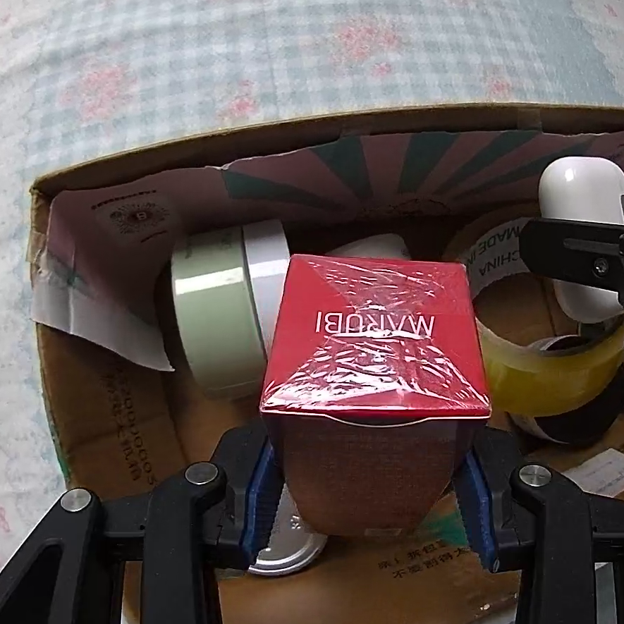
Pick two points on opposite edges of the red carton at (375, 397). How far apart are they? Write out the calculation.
True size ≈ 4.0 cm
Edges: (262, 392), (489, 403)
Size in the image = √((489 − 262)² + (403 − 392)²) = 227 px
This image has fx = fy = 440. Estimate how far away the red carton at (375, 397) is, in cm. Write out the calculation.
Depth = focal length × true size / size in the image = 440 × 4.0 / 227 = 7.8 cm
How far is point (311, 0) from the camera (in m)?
0.244
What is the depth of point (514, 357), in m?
0.159
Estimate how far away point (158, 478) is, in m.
0.145
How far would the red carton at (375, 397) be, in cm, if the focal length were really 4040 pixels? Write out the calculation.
Depth = focal length × true size / size in the image = 4040 × 4.0 / 227 = 71.2 cm
